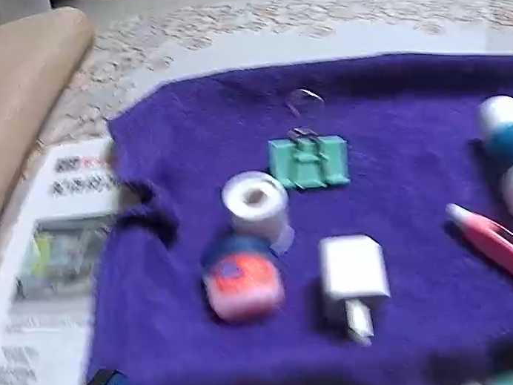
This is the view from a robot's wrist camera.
Starting a slow downward pan at the top of the picture, which would a viewer see before the other: the white charger or the white tape roll?
=> The white tape roll
In pixel coordinates where y counts downward from the top row, which of the pink Vaseline jar or the white tape roll has the smaller y value?
=> The white tape roll
If the photo were rotated 180 degrees, which side of the white charger would the pink Vaseline jar be on, left or right?
=> Right
If the pink Vaseline jar tows the white charger behind it, which way is the pair heading in the image, left or right?
=> Left
